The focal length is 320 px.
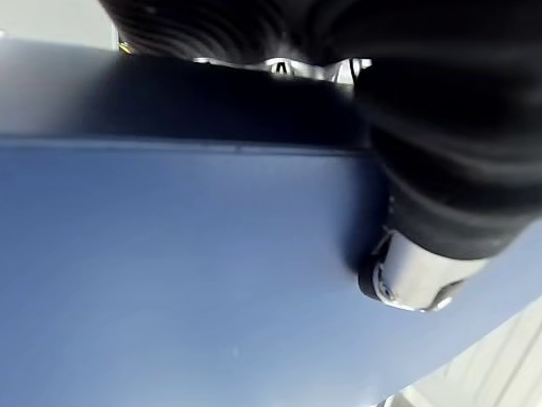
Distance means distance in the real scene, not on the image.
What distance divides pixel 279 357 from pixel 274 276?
4.6 centimetres

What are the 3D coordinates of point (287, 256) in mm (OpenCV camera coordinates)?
(4, 13, 78)

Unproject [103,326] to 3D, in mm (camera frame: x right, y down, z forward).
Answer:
(-36, 27, 70)

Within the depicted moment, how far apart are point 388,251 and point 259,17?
61mm

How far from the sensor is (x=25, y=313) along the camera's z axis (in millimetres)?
63

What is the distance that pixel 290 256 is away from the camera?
3.08 inches

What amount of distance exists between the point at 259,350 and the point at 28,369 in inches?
2.30

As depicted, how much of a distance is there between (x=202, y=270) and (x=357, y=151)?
1.72 inches

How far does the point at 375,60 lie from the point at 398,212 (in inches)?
1.30

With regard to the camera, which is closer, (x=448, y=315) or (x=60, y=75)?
(x=60, y=75)

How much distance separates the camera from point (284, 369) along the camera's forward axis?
11.6 cm

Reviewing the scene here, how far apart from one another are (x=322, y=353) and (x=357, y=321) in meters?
0.023

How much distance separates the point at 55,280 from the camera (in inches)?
2.46

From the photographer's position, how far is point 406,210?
71 millimetres

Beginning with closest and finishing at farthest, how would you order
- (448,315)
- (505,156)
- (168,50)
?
(505,156), (168,50), (448,315)

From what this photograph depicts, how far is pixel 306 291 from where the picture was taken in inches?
3.49

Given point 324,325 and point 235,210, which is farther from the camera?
point 324,325

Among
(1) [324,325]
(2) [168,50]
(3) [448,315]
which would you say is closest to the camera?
(2) [168,50]

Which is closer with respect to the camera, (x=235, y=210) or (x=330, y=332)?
(x=235, y=210)

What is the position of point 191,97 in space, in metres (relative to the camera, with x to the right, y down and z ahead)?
(-0.017, -0.023, 0.072)

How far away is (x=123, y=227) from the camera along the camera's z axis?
0.205 feet

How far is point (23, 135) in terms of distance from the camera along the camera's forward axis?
51mm

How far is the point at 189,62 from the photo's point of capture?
0.088 meters
